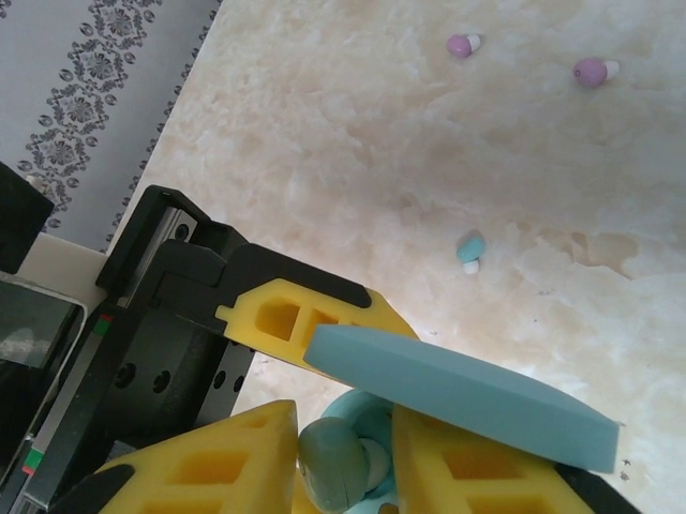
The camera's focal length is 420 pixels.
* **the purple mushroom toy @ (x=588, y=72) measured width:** 2 centimetres
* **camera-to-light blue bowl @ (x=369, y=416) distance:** 10 centimetres
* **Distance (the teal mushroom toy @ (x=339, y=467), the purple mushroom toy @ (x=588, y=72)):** 32 centimetres
